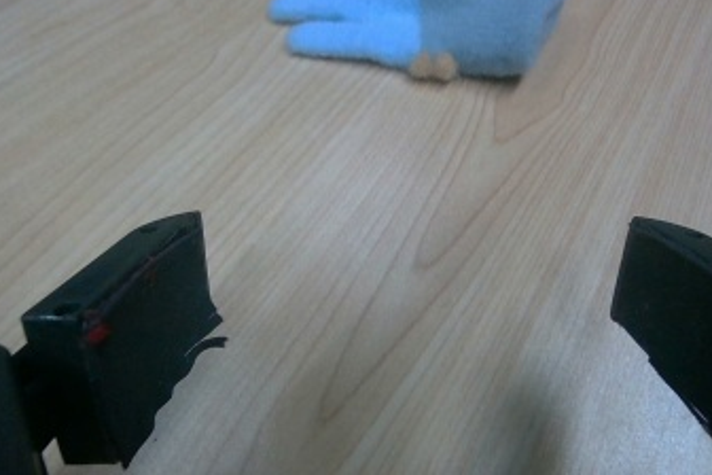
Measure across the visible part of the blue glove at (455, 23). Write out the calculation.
Physical size ≈ 12.7 cm
Opposite edges: (276, 23), (556, 23)
Size in pixels = 556 − 276 = 280 px
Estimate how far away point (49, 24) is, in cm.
23.1
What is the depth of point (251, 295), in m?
0.136
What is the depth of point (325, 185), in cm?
15.9
